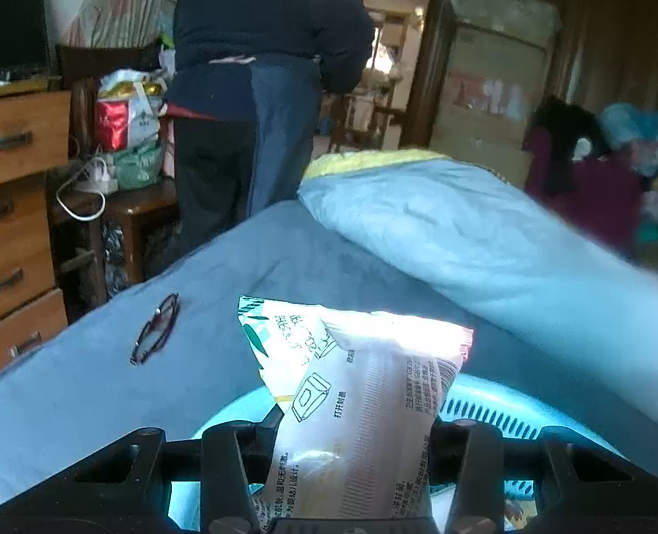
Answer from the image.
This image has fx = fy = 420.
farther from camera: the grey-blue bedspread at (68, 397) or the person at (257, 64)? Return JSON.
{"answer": "person"}

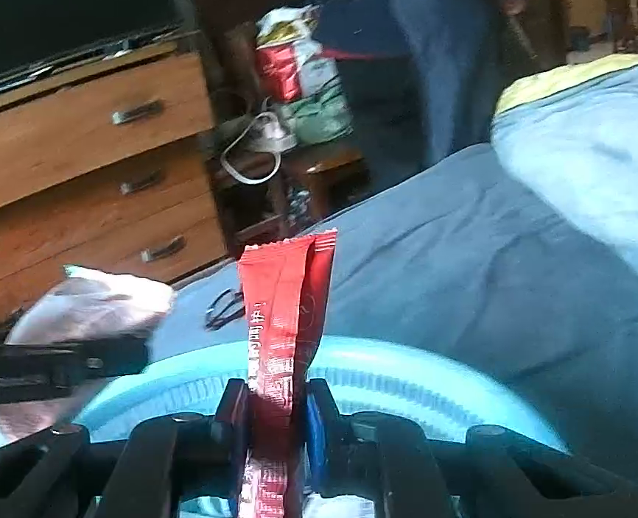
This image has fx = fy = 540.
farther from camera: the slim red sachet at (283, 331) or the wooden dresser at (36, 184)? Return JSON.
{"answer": "wooden dresser"}

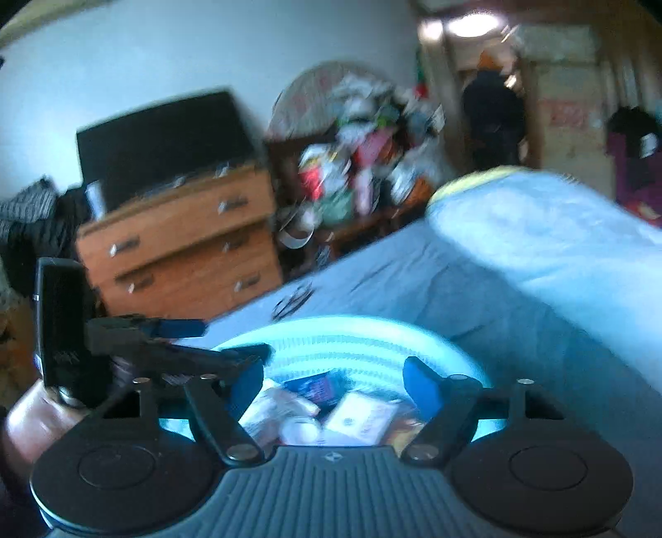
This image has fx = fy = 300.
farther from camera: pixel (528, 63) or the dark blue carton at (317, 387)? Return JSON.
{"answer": "pixel (528, 63)"}

